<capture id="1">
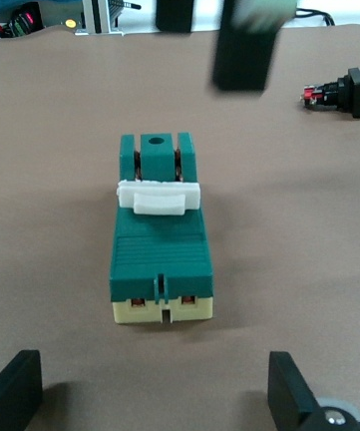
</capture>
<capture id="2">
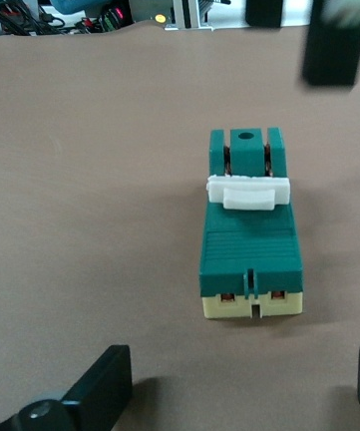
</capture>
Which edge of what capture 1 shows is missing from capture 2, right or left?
right
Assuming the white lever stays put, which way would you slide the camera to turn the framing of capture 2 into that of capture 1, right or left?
right
